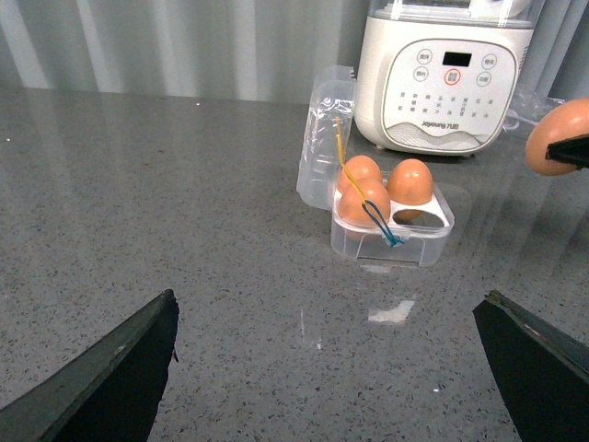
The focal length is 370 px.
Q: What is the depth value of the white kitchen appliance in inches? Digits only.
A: 17.0
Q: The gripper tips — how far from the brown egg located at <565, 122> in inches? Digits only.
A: 10.9
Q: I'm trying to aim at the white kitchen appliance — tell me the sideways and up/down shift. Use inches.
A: right: 6.5, then up: 0.9
